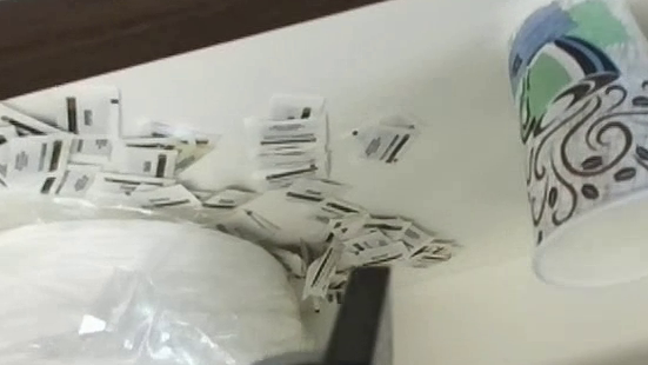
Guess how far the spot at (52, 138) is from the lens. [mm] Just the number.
410
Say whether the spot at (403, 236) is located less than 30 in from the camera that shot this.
Yes
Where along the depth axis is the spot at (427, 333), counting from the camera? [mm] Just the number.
615
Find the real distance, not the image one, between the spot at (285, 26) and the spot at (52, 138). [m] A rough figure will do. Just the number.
0.12
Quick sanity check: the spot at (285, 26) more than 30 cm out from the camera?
Yes
